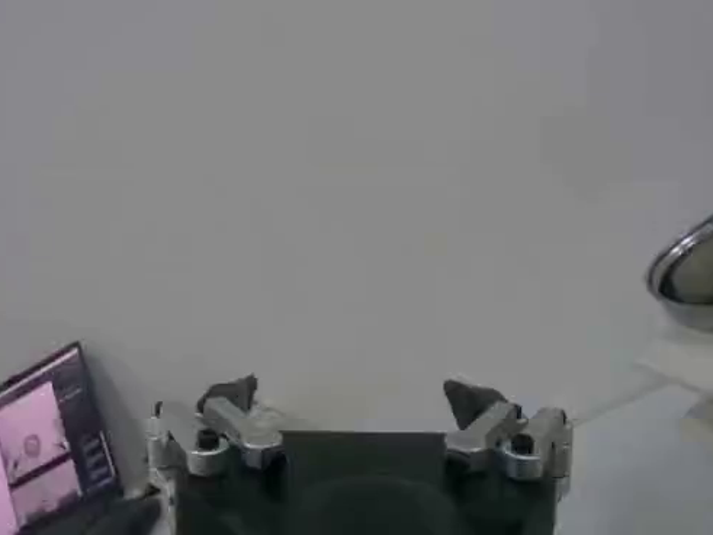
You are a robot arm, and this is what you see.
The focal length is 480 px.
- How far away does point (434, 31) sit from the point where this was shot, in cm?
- about 61.8cm
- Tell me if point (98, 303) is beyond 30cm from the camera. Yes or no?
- yes
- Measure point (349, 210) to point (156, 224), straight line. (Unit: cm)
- about 29.7cm
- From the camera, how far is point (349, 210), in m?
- about 0.672m
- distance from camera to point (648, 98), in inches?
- about 23.8in
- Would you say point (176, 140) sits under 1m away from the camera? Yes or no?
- yes
